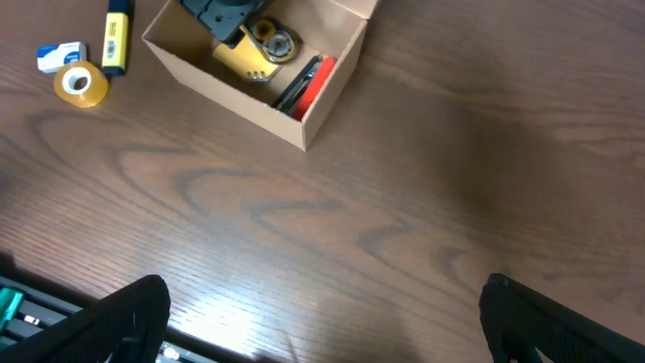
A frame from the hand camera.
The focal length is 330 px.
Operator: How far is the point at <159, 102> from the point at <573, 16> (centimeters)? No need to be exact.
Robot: around 58cm
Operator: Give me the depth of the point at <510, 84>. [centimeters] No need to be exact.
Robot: around 44cm
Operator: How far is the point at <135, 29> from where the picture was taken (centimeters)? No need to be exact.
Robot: around 43cm
